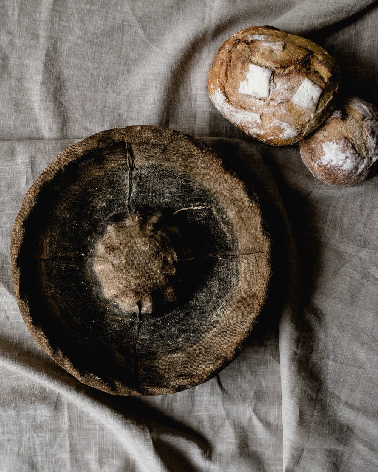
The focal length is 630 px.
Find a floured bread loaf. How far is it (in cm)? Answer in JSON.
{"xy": [272, 84], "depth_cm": 95.7}
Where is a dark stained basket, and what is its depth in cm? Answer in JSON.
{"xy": [141, 261], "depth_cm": 93.1}
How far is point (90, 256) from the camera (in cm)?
98.2
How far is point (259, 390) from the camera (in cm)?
108.5
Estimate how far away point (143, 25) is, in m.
1.080
